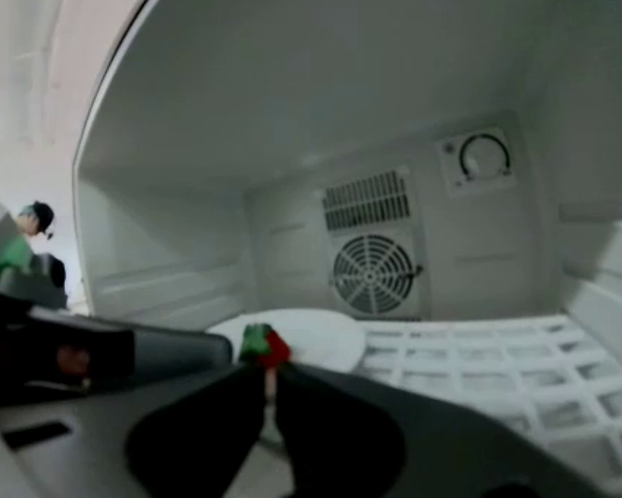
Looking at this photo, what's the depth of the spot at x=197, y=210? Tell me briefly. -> The spot at x=197, y=210 sits about 24.0cm away.
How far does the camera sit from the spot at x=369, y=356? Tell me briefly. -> The depth is 15.2cm.
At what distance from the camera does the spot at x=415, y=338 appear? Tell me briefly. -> Somewhere near 16.5cm.
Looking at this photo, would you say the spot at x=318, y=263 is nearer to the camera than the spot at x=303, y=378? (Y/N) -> N
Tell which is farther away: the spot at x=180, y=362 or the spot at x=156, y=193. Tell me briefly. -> I think the spot at x=156, y=193.
